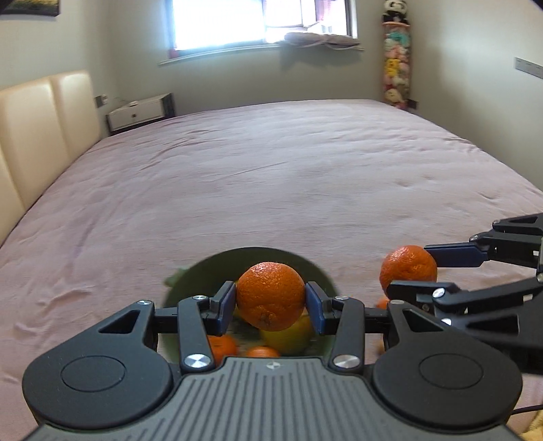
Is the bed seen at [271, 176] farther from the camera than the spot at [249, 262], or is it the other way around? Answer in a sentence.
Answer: Looking at the bed seen at [271, 176] and the spot at [249, 262], the one further back is the bed seen at [271, 176].
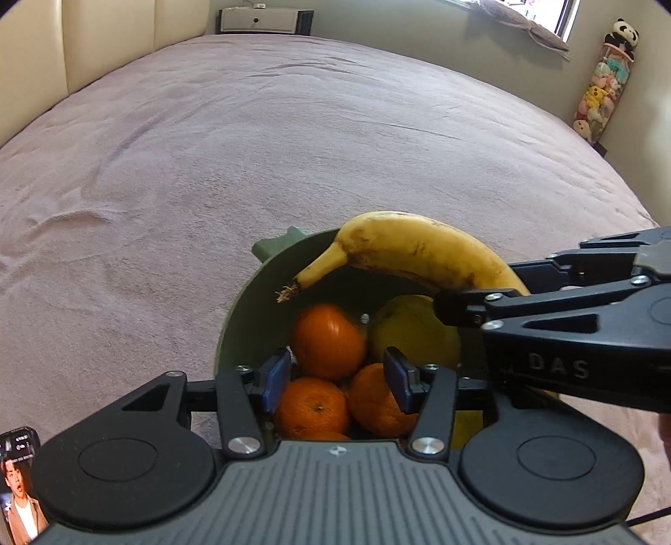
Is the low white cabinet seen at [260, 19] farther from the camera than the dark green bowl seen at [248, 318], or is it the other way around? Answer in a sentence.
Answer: Looking at the low white cabinet seen at [260, 19] and the dark green bowl seen at [248, 318], the one further back is the low white cabinet.
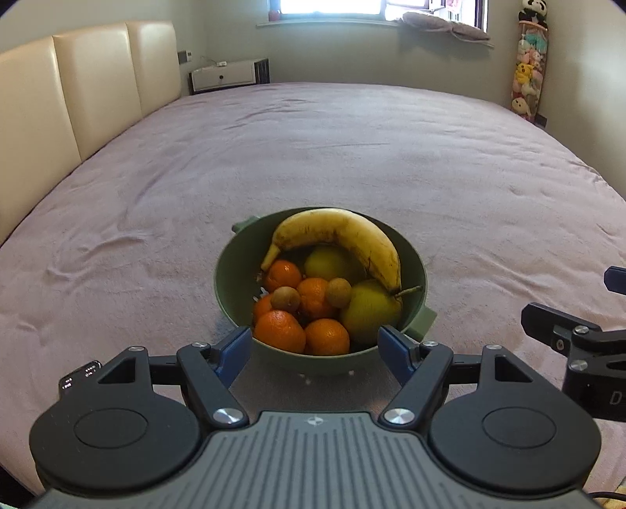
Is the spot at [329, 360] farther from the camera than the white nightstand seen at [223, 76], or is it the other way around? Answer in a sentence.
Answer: Looking at the spot at [329, 360] and the white nightstand seen at [223, 76], the one further back is the white nightstand seen at [223, 76].
